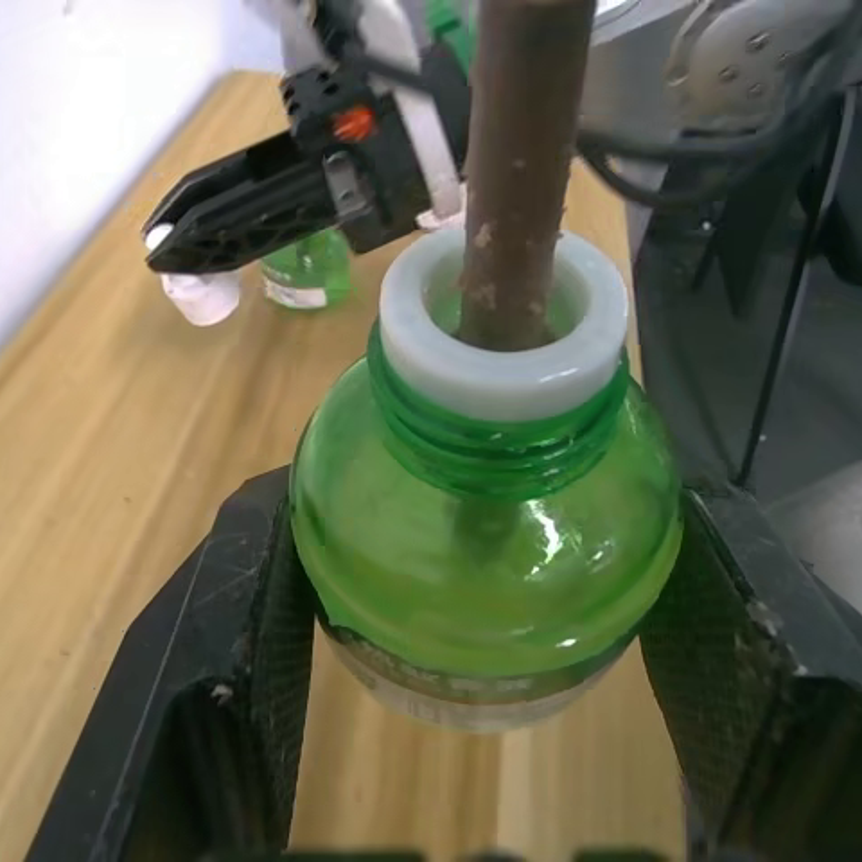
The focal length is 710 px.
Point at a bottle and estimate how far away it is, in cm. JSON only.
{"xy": [485, 498], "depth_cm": 6.3}
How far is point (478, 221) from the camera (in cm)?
5.6
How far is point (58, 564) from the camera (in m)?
0.26
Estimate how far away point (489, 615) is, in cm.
6.5
